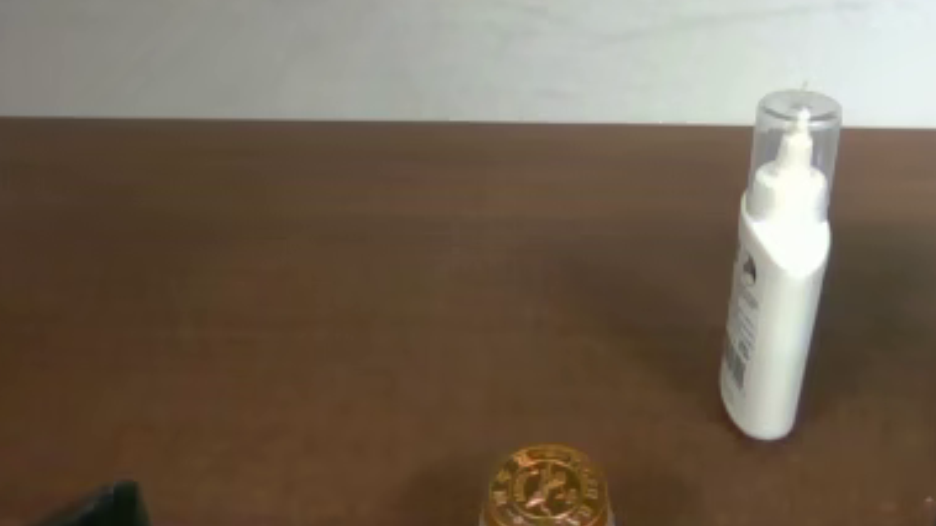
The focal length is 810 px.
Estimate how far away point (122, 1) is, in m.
0.614
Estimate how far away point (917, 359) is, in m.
0.391
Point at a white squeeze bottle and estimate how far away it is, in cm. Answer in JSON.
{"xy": [781, 260], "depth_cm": 29.7}
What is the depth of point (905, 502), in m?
0.315
